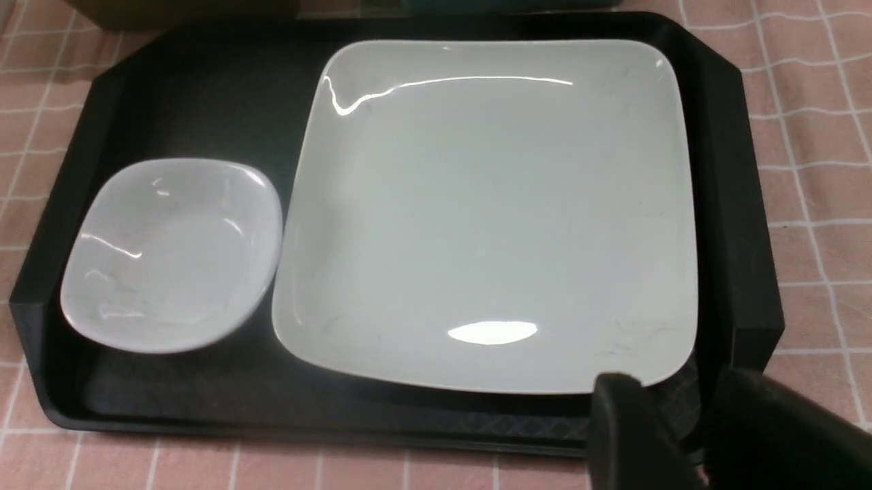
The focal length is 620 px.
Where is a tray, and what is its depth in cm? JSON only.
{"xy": [204, 97], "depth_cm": 45.2}
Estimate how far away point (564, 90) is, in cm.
41.6
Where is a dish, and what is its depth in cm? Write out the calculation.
Location: (488, 260)
Opposite edges: (287, 218), (693, 216)
Size in the image = √((693 - 287)² + (218 - 216)²) = 406 px
Physical size ≈ 24.0 cm
Distance from the camera = focal length × physical size / size in the image = 620 × 24.0 / 406 = 36.7 cm
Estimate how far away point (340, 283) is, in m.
0.371
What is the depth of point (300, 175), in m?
0.383
